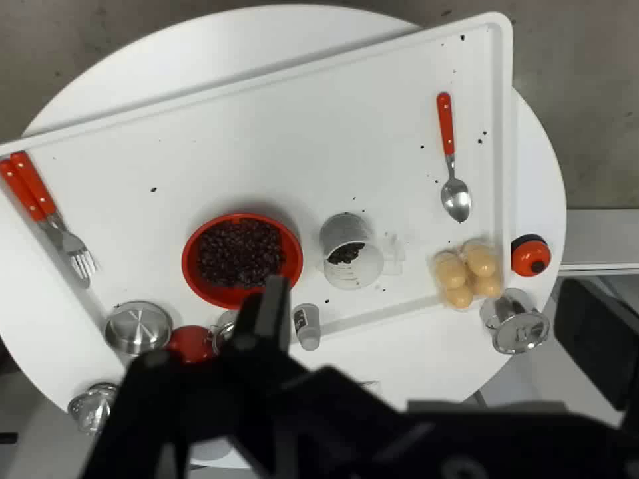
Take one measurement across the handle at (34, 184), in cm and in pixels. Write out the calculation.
Real size ~ 8.4 cm
Endpoints: (16, 152), (50, 214)
Apparent size = sqrt((50 - 16)**2 + (214 - 152)**2) = 71 px
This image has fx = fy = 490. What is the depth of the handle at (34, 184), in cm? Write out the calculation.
Distance = focal length * real size / apparent size = 490 * 8.4 / 71 = 58.0 cm
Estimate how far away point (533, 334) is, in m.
0.844
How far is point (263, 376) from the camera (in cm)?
10.4
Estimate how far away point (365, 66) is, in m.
0.599
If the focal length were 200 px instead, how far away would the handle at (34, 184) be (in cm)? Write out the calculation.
Distance = focal length * real size / apparent size = 200 * 8.4 / 71 = 23.7 cm
